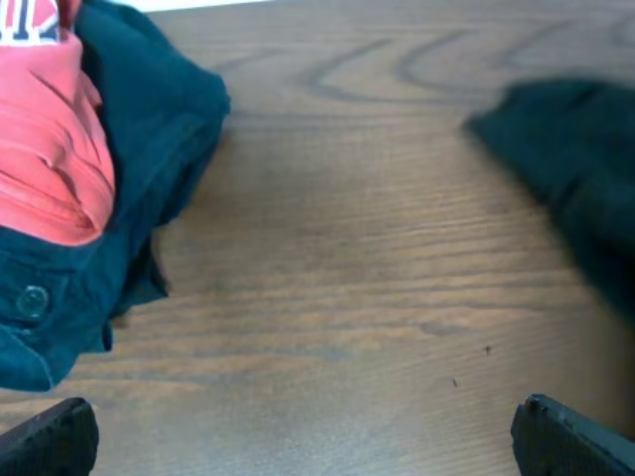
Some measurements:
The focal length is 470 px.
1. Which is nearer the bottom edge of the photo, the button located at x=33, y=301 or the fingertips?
The fingertips.
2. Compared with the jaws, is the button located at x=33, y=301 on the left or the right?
Left.
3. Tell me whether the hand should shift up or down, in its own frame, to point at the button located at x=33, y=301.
Down.
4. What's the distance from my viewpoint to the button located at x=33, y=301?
Roughly 24.4 cm.
